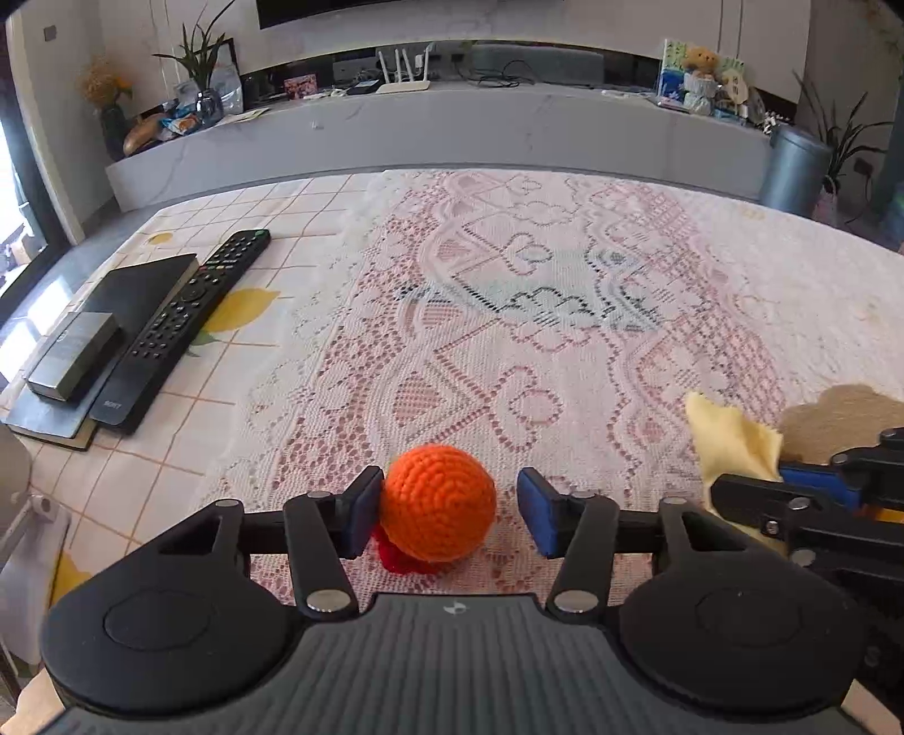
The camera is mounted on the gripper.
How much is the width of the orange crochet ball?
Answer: 3.8 centimetres.
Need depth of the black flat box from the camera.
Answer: 29.2 centimetres.
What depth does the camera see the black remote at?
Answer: 25.4 centimetres.
